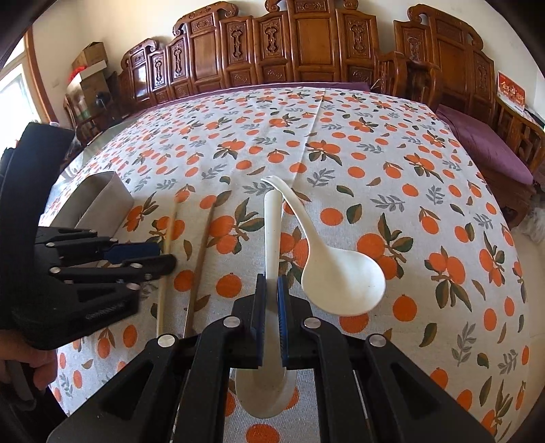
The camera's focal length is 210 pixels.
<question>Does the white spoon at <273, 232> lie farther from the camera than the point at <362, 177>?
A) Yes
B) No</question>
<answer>B</answer>
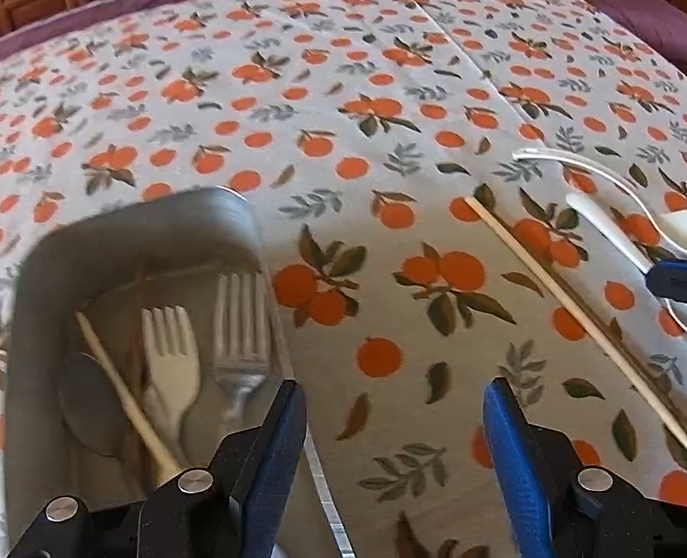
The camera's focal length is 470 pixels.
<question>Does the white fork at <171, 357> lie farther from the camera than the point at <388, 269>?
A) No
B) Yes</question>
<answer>A</answer>
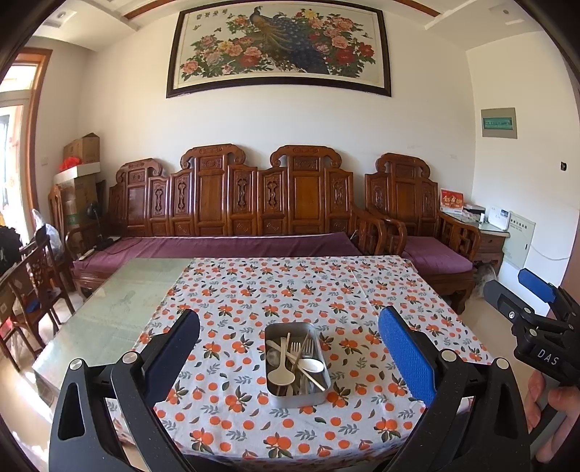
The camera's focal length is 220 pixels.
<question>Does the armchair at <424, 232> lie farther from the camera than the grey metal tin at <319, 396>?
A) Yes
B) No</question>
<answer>A</answer>
